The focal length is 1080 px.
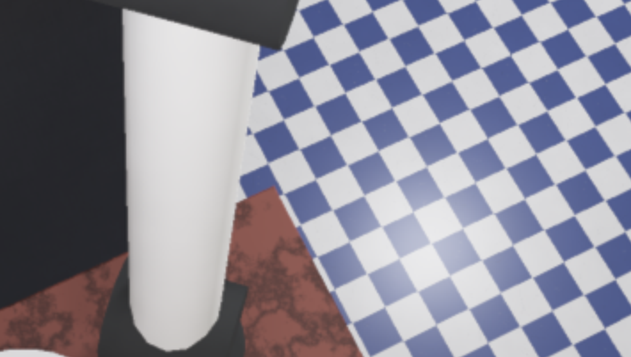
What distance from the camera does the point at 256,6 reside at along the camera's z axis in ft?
1.239

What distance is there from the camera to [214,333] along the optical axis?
2.331ft

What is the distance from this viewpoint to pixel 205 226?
56.4 centimetres

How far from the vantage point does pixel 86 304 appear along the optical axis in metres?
0.852

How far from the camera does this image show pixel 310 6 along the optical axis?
1.923m
